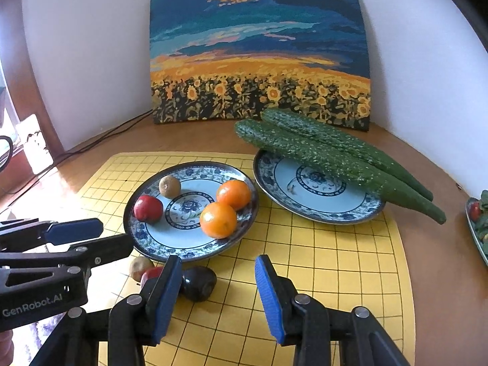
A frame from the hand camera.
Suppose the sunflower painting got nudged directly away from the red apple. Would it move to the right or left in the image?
right

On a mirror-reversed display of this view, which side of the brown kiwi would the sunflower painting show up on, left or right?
left

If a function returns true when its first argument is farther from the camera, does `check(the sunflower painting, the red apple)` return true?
yes

